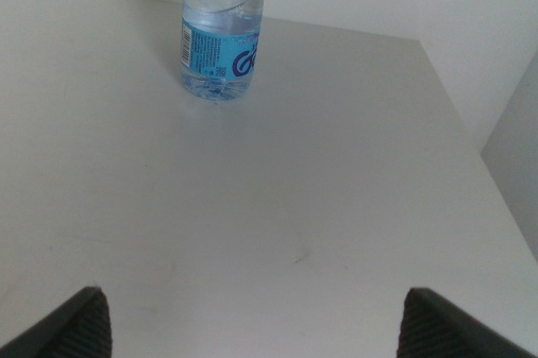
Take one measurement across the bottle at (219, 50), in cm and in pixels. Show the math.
Actual size ≈ 6.2 cm
Endpoints: (182, 50), (255, 50)
Apparent size = 255 − 182 = 73 px
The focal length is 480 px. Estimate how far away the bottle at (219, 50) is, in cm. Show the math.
Depth = focal length × actual size ÷ apparent size = 480 × 6.2 ÷ 73 = 40.8 cm
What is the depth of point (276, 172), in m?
0.369
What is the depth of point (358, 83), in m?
0.508
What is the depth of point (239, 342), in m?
0.249
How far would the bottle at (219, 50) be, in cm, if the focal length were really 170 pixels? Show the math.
Depth = focal length × actual size ÷ apparent size = 170 × 6.2 ÷ 73 = 14.4 cm
